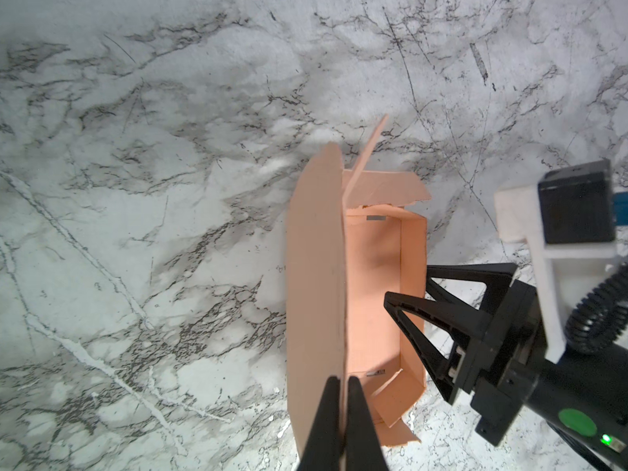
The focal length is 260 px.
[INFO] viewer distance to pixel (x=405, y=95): 26.6 cm.
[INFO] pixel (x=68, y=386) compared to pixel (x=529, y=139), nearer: Pixel (x=68, y=386).
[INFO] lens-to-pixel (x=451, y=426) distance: 26.6 cm.
